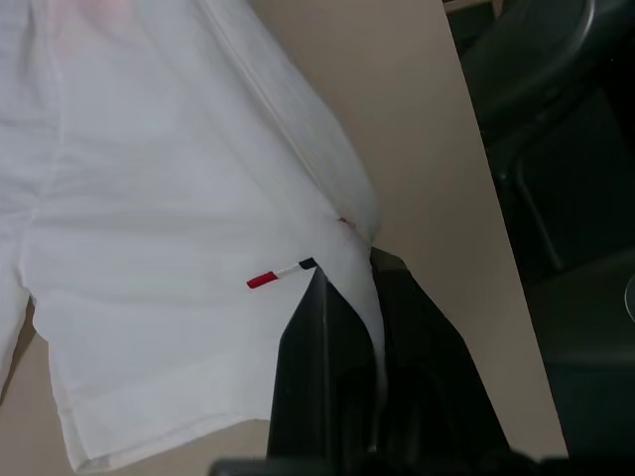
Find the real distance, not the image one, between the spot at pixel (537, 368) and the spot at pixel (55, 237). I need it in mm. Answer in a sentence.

The estimated distance from the spot at pixel (55, 237) to the spot at pixel (537, 368) is 243 millimeters.

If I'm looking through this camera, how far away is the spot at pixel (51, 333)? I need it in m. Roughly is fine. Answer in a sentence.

Looking through the camera, the spot at pixel (51, 333) is about 0.21 meters away.

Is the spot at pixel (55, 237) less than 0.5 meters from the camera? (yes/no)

Yes

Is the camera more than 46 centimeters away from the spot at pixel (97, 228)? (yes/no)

No

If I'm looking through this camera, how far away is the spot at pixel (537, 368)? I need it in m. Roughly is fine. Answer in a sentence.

From the lens, the spot at pixel (537, 368) is about 0.16 meters away.

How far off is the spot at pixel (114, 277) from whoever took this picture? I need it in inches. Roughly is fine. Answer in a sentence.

The distance between the lens and the spot at pixel (114, 277) is 8 inches.

